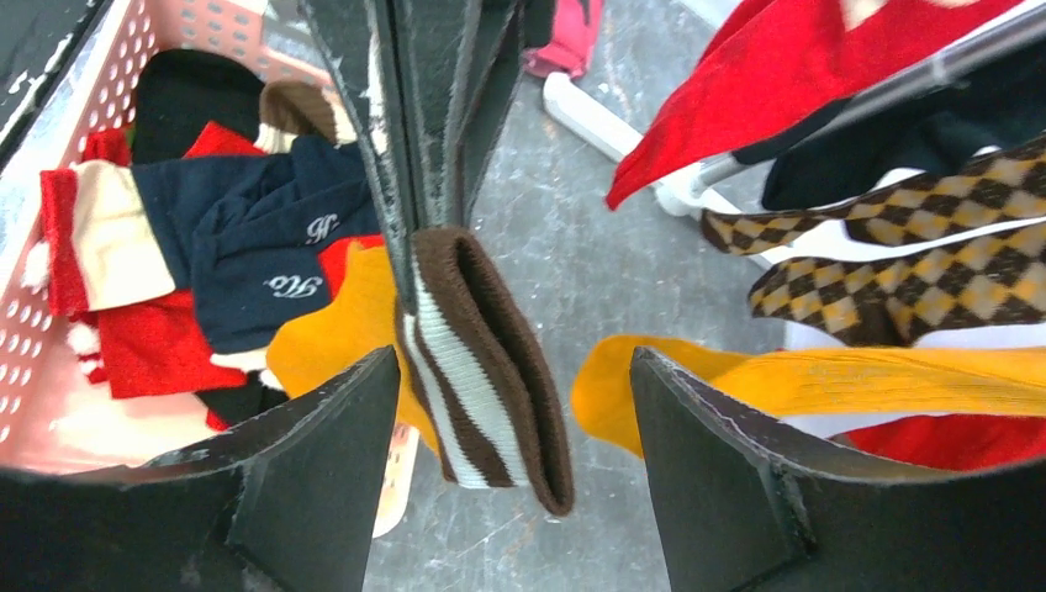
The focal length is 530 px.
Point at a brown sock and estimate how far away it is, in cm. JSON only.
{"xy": [485, 387], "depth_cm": 11.8}
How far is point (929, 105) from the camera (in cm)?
37.1
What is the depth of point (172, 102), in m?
0.331
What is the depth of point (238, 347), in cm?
31.3
